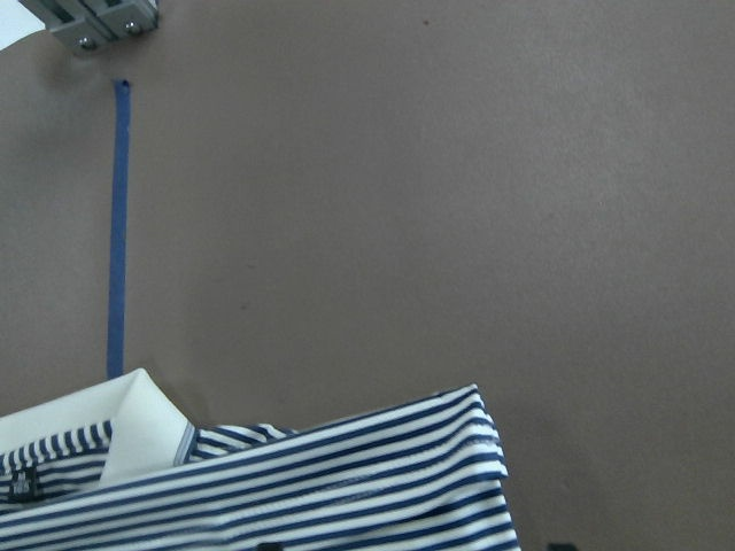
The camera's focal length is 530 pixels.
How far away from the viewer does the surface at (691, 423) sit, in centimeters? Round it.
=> 20 centimeters.
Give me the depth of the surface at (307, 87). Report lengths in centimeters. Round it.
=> 29 centimeters.
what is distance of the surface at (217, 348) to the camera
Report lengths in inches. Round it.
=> 10 inches.
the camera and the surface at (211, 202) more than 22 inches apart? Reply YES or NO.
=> NO.
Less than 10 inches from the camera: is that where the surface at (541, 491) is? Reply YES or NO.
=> YES.
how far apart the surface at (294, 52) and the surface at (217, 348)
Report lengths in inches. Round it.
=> 7 inches.
